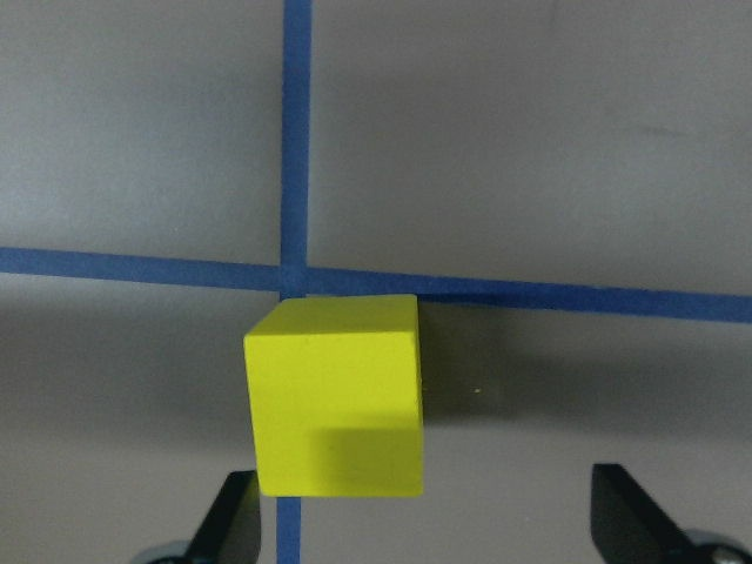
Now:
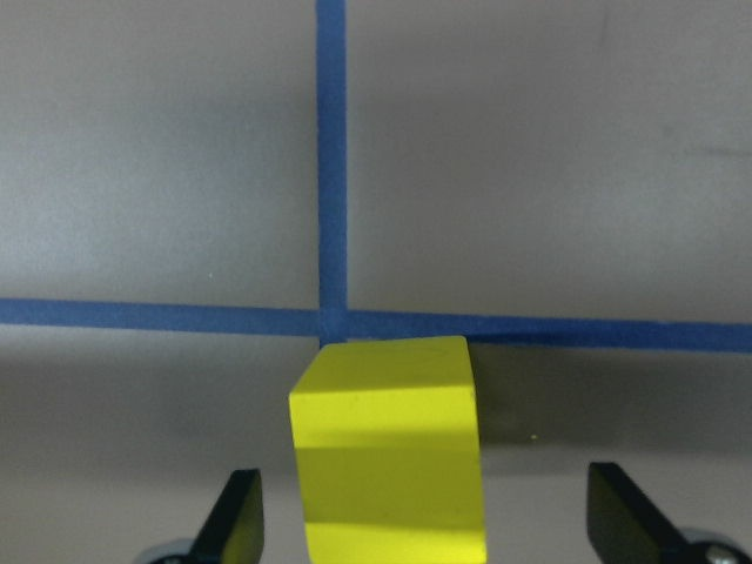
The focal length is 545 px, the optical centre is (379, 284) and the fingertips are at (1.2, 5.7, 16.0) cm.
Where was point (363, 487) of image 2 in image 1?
[310, 423]
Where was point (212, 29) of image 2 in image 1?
out of view
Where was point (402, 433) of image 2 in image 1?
[348, 374]
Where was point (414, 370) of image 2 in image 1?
[363, 320]
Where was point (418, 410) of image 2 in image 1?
[363, 353]
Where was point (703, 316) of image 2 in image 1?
[635, 283]
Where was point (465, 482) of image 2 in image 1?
[405, 422]
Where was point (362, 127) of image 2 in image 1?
[325, 93]
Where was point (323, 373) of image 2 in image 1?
[279, 320]
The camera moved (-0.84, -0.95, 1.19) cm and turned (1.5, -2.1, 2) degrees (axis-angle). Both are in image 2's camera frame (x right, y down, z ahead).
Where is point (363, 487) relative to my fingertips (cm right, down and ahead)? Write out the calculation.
In image 1: (310, 423)
Lens distortion: small
Without the rotation = (310, 423) rotated by (-1.5, 2.1, -2) degrees = (335, 440)
Parallax in y = 440 - 487 = -47 px
Pixels from centre = 440 - 284 = 156 px
Depth = (focal length · move down - pixels from centre · move ahead) / parallax = (545 · (-0.95) - 156 · 1.19) / (-47) = (-517.75 - 185.64) / (-47) = -703.39 / (-47) = 15.0 cm
Right of the camera = (x - centre x) · depth / focal length = (363 - 379) · 15.0 / 545 = -0.4 cm
Down from the camera = (y - centre y) · depth / focal length = (487 - 284) · 15.0 / 545 = 5.6 cm
From the fingertips = (right, down, depth) - fingertips = (-0.4, 5.6, 15.0) - (1.2, 5.7, 16.0) = (-1.6, -0.1, -1.0) cm
Between the fingers? yes
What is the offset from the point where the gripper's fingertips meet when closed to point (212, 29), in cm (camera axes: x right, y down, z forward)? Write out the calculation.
In image 1: out of view, so can't triangulate
Estimated depth ≈ 18.4 cm
Right of the camera = (x - centre x) · depth / focal length = (212 - 379) · 18.4 / 545 = -5.6 cm
Down from the camera = (y - centre y) · depth / focal length = (29 - 284) · 18.4 / 545 = -8.6 cm
From the fingertips = (right, down, depth) - fingertips = (-5.6, -8.6, 18.4) - (1.2, 5.7, 16.0) = (-6.8, -14.3, 2.4) cm
Between the fingers? no
